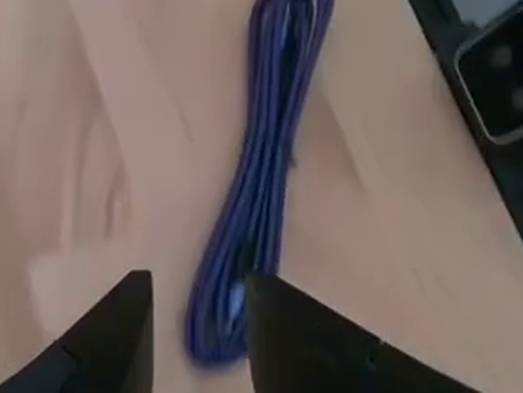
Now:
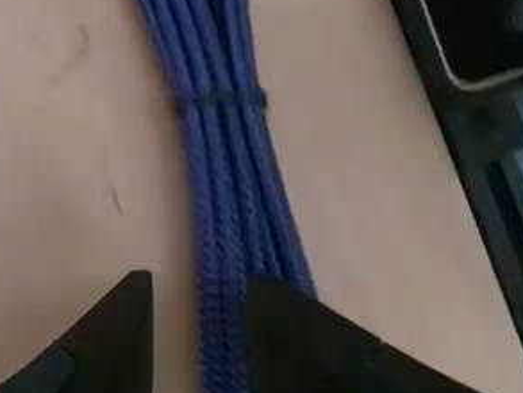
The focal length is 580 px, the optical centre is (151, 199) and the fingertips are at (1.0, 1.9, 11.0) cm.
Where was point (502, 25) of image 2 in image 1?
[510, 105]
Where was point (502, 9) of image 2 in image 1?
[509, 96]
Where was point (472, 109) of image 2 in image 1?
[509, 157]
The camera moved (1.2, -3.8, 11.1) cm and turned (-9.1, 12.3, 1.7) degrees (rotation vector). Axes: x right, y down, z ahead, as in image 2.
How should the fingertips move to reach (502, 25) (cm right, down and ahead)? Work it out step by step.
Match in image 1: (510, 105)
Lens distortion: small
With the camera's turn undone = (510, 105) rotated by (9.1, -12.3, -1.7) degrees = (362, 13)
Shift in x = 362 - 502 = -140 px
Pixels from centre = 362 - 151 = 211 px
Depth = (focal length × move right - pixels from centre × move ahead) / shift = (580 × 1.2 - 211 × 11.1) / (-140) = (696 - 2342.1) / (-140) = -1646.1 / (-140) = 11.8 cm
Right of the camera ≈ 7.3 cm
Down from the camera ≈ -3.6 cm
Offset = (right, down, depth) - fingertips = (7.3, -3.6, 11.8) - (1.0, 1.9, 11.0) = (6.3, -5.5, 0.8) cm
Would closing now pinch that exact spot? no
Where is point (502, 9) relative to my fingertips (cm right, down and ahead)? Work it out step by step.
Match in image 1: (509, 96)
Lens distortion: small
With the camera's turn undone = (509, 96) rotated by (9.1, -12.3, -1.7) degrees = (361, 4)
Shift in x = 361 - 502 = -141 px
Pixels from centre = 361 - 151 = 210 px
Depth = (focal length × move right - pixels from centre × move ahead) / shift = (580 × 1.2 - 210 × 11.1) / (-141) = (696 - 2331) / (-141) = -1635 / (-141) = 11.6 cm
Right of the camera = (x - centre x) × depth / focal length = (502 - 151) × 11.6 / 580 = 7.0 cm
Down from the camera = (y - centre y) × depth / focal length = (9 - 199) × 11.6 / 580 = -3.8 cm
Offset = (right, down, depth) - fingertips = (7.0, -3.8, 11.6) - (1.0, 1.9, 11.0) = (6.0, -5.7, 0.6) cm
Would closing now pinch that exact spot? no
